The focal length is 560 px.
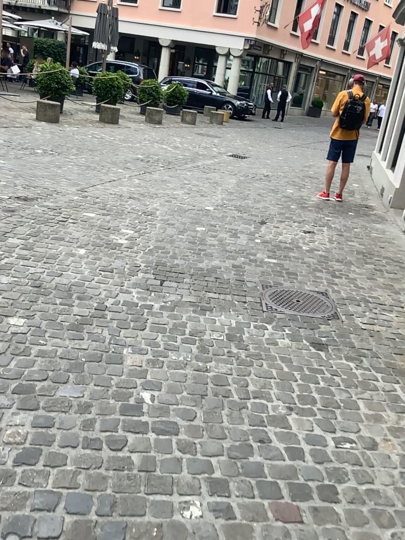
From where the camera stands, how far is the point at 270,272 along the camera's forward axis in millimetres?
4389

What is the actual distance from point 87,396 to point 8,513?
0.70 metres

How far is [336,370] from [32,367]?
1526 millimetres

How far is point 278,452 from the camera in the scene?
7.27ft

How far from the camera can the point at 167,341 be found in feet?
9.92

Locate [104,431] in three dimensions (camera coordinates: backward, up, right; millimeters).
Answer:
(-2189, -621, -380)

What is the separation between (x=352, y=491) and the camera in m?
2.05

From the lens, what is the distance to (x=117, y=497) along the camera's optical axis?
1.86 m

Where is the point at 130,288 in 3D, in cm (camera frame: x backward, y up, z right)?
(-368, -12, -47)

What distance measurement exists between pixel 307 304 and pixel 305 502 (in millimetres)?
2016

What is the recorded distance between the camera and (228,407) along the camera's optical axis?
248cm

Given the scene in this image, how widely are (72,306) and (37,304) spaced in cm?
19

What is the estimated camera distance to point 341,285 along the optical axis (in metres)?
4.35

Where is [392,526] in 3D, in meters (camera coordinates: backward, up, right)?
(-1.90, -0.85, 0.63)

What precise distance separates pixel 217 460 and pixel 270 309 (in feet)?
5.46

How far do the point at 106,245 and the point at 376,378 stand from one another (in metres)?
2.36

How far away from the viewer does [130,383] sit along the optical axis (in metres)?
2.56

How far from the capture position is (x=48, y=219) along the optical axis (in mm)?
4910
